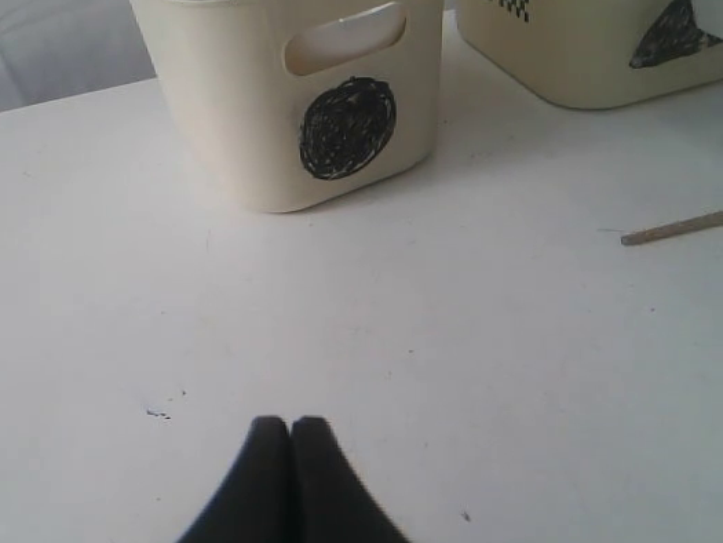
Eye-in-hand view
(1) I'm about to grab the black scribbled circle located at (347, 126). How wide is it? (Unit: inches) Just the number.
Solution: 2.7
